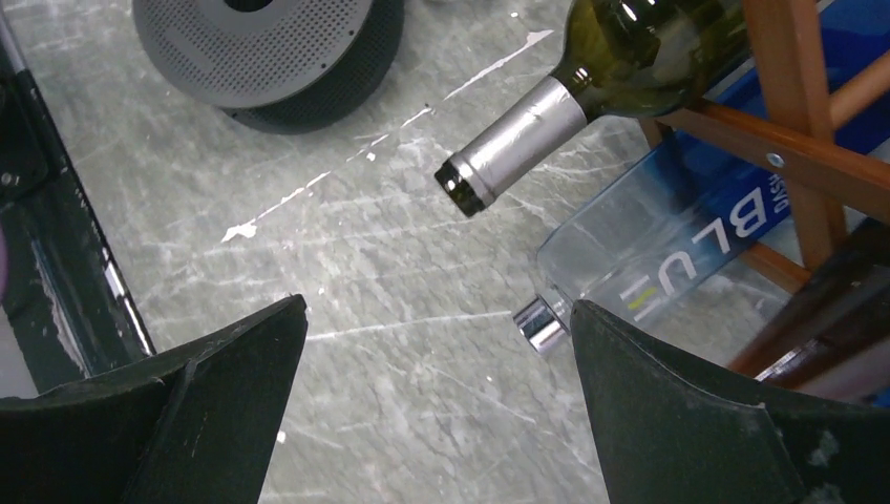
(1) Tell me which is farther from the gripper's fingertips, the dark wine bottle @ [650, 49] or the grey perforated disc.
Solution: The grey perforated disc
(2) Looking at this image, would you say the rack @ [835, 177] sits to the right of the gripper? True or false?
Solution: True
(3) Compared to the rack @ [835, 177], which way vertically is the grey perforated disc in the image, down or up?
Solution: Up
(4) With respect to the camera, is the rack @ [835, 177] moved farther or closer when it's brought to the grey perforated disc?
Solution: Farther
